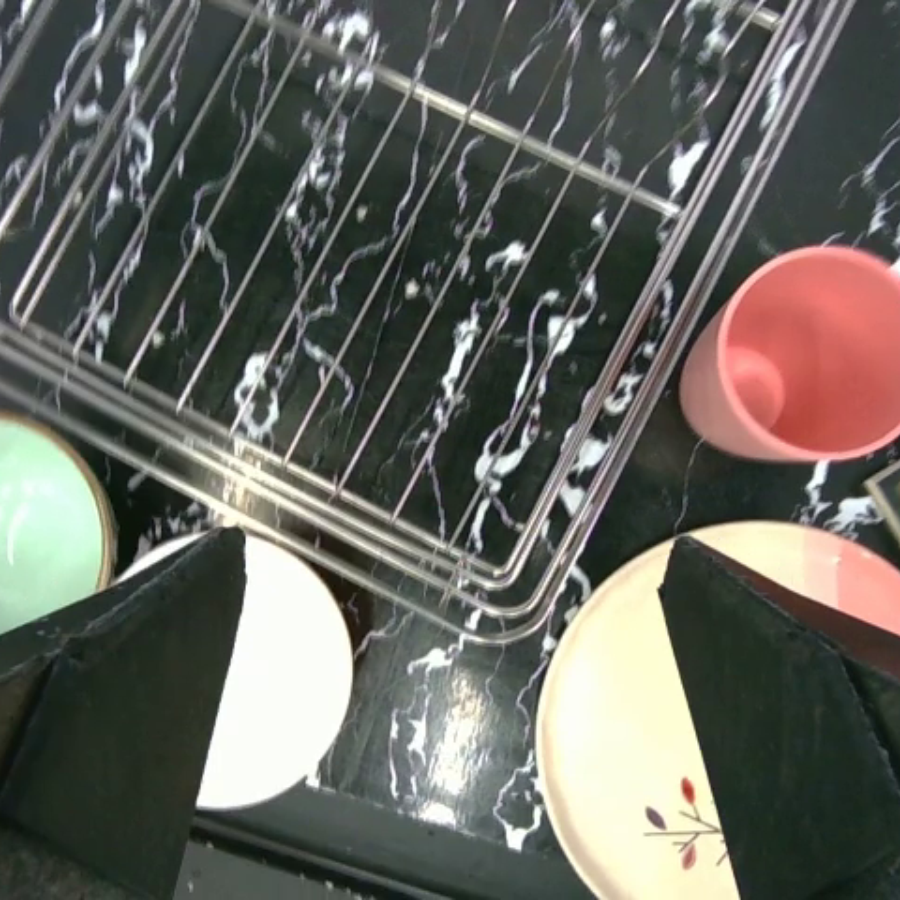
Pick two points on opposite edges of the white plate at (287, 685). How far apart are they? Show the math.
Physical size ≈ 10.1 cm
Opposite edges: (264, 800), (307, 565)
Size in the image = √((307 − 264)² + (800 − 565)²) = 239 px
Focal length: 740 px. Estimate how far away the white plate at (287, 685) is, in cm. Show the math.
Distance = focal length × physical size / size in the image = 740 × 10.1 / 239 = 31.3 cm
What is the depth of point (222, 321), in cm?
38.3
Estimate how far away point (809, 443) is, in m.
0.32
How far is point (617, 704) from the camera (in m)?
0.36
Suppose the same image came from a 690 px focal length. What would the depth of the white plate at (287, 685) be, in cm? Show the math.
Distance = focal length × physical size / size in the image = 690 × 10.1 / 239 = 29.2 cm
